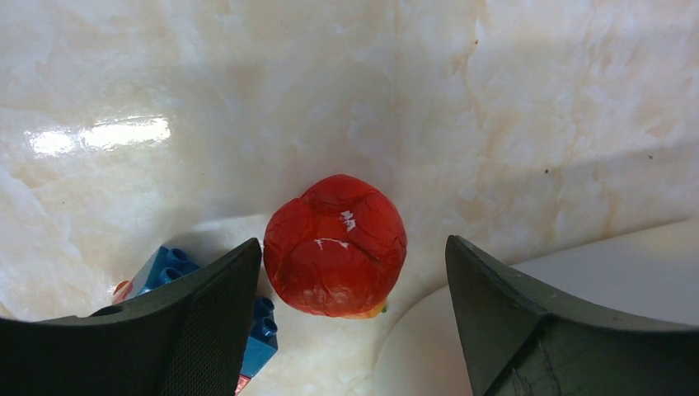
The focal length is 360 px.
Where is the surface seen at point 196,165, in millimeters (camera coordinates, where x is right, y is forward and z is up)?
(-68, 152, 14)

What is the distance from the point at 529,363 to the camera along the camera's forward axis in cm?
7.9

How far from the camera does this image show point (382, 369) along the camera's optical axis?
0.686 feet

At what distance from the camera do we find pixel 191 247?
0.163m

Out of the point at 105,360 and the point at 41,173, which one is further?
the point at 41,173

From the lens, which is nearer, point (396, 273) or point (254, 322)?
point (396, 273)

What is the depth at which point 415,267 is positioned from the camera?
205 millimetres

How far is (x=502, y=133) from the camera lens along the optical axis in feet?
0.622

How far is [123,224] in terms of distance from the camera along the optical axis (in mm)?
151

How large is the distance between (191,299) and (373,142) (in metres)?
0.110

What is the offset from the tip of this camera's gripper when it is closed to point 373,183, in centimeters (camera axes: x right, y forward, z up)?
(0.9, 2.9, 2.7)

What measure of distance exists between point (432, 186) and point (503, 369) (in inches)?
4.28

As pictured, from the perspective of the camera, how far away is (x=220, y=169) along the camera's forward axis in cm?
15.5

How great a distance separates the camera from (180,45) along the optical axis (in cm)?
13.5

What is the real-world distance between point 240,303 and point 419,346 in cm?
11.0

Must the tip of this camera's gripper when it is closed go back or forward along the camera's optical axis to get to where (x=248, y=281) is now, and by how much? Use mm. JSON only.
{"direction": "back", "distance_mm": 19}

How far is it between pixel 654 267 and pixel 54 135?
1.024 feet

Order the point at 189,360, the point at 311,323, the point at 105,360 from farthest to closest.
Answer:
the point at 311,323 > the point at 189,360 > the point at 105,360

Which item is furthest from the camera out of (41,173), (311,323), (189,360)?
(311,323)

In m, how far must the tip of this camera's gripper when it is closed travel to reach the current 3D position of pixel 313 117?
0.059

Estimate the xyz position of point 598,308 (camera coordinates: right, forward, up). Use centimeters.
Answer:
(5.1, 7.4, -2.3)

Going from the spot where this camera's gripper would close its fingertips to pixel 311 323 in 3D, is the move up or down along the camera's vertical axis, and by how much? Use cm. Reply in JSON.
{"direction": "down", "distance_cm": 5.1}

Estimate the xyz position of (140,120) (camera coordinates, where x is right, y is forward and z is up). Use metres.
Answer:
(-0.085, 0.140, 0.031)

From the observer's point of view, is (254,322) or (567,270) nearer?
(254,322)

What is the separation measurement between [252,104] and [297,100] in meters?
0.019

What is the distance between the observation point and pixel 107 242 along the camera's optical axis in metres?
0.152

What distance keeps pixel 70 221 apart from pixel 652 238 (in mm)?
334
